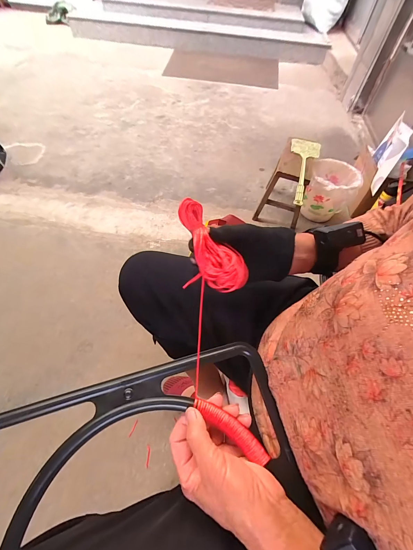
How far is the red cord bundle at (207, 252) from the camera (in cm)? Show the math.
Endpoints: (185, 198), (185, 288)
Real size ≈ 12.0 cm
Size in the image = 288 - 198 = 90 px
Focal length ≈ 250 px
Depth = focal length · real size / size in the image = 250 · 12.0 / 90 = 33.3 cm
